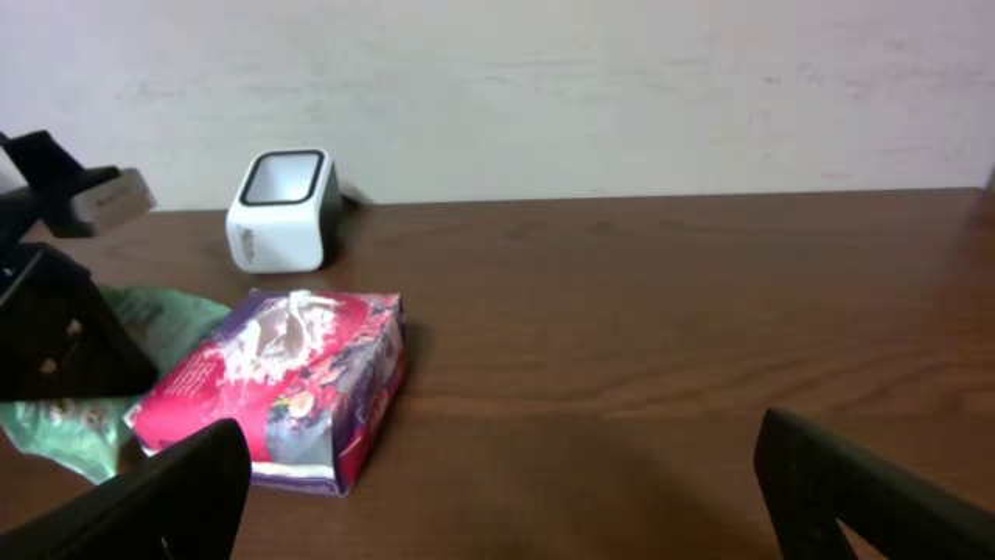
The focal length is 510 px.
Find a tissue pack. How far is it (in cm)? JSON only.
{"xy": [280, 388], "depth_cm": 26.6}
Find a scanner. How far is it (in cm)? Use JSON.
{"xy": [283, 206], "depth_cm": 45.6}
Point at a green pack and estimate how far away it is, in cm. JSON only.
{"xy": [78, 413], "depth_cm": 27.2}
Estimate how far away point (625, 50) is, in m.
0.517
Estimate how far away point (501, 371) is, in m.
0.356
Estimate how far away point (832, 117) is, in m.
0.551
